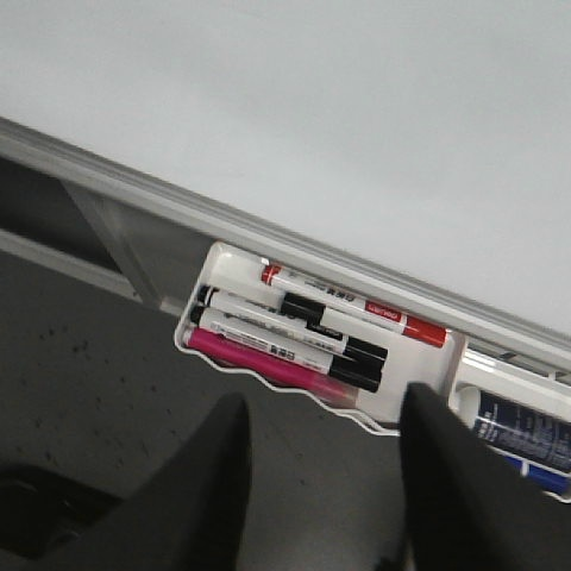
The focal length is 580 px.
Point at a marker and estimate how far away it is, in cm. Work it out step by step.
Pixel: (319, 294)
Opposite edges: (265, 282), (442, 346)
Size in the image = sqrt((442 - 265)^2 + (346 - 282)^2) = 188 px
Physical size: about 14.0 cm
Depth = focal length * physical size / size in the image = 580 * 14.0 / 188 = 43.2 cm
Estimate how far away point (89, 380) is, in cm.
106.3
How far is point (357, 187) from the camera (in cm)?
26.1
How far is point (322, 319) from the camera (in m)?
0.428
